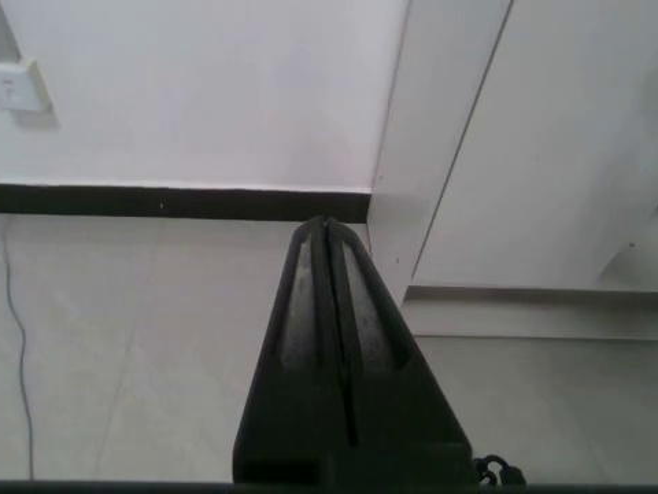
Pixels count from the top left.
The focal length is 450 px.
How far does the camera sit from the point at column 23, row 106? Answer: 53.3 centimeters
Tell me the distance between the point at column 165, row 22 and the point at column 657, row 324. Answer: 76.0 centimeters
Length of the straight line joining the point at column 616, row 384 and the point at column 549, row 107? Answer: 43.1 centimeters
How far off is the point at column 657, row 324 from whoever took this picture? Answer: 66.1 centimeters
